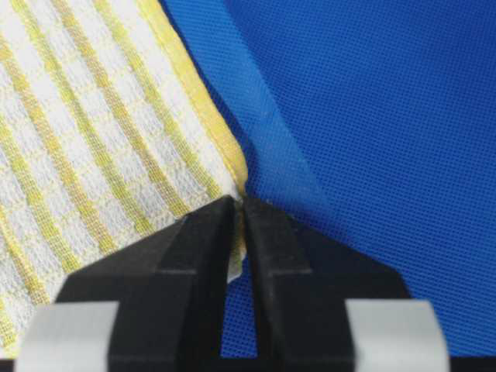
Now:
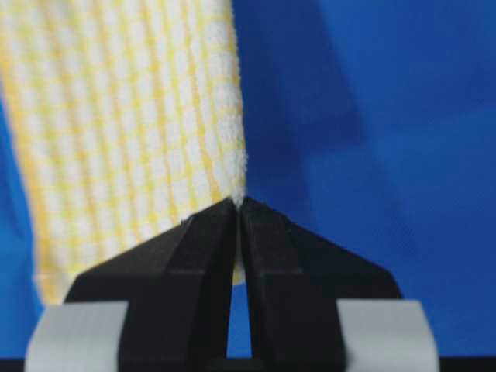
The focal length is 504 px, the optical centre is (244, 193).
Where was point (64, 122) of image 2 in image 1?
out of view
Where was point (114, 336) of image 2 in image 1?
on the gripper
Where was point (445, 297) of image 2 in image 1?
out of view
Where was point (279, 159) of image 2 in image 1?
out of view
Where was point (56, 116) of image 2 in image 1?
out of view
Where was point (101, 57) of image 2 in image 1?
out of view
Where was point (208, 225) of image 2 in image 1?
on the gripper
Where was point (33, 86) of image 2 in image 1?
out of view
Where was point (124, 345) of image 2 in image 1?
on the gripper
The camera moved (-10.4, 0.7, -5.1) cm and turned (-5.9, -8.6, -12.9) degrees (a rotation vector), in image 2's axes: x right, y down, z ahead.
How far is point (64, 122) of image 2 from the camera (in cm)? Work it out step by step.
Same point in image 1: out of view, so can't triangulate
Depth ≈ 22.5 cm
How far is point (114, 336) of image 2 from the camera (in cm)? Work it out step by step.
Same point in image 1: it moves with the camera, so can't triangulate
Depth ≈ 7.0 cm
